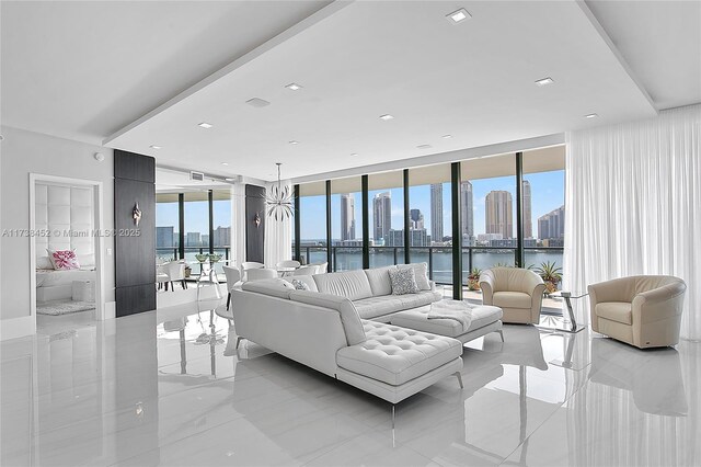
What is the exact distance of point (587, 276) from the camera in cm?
559

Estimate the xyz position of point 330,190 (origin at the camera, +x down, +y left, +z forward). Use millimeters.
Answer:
(-1094, 512, 9648)

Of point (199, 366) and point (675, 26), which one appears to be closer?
point (675, 26)

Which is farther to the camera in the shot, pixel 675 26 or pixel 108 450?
pixel 675 26

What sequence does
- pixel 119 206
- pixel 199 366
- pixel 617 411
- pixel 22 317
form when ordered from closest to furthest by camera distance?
1. pixel 617 411
2. pixel 199 366
3. pixel 22 317
4. pixel 119 206

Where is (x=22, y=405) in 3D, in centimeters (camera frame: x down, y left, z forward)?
(139, 266, 309)

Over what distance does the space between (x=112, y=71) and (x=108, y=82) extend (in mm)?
333

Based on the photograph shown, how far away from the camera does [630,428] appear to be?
2.62 m

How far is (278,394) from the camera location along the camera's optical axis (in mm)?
3266

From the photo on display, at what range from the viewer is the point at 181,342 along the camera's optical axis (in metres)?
4.88

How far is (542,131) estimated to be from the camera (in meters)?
5.65

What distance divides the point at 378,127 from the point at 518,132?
2.14m

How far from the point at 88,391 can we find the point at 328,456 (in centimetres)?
239

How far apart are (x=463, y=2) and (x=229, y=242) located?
28.4 ft

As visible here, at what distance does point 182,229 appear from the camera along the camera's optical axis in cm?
984

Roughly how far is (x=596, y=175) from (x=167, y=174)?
794cm

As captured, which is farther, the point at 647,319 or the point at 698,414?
the point at 647,319

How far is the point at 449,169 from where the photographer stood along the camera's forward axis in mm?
7457

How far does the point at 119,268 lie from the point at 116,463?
519 centimetres

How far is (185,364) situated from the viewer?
403 cm

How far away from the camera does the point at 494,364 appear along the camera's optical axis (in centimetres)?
396

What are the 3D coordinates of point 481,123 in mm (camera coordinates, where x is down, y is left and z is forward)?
(-1492, -1774, 5172)

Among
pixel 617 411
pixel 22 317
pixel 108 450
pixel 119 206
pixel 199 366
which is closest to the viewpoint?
pixel 108 450
